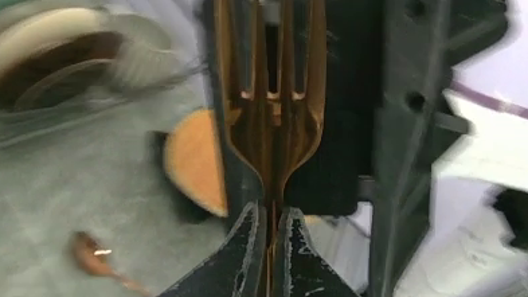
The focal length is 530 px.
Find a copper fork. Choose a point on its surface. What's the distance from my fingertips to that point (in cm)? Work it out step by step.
Where the fingertips would meet: at (276, 216), depth ≈ 14.9 cm
Copper fork: at (274, 129), depth ≈ 13.2 cm
Forward = object depth - fingertip depth = 13.2 - 14.9 = -1.7 cm
Right of the fingertips ≈ 0.0 cm
Down from the fingertips ≈ -2.4 cm
Total distance = √(forward² + right² + down²) = √((-1.7)² + 0.0² + (-2.4)²) = 2.9 cm
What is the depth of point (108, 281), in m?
0.56
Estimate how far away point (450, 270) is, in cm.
57.3
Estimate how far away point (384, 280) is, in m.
0.17
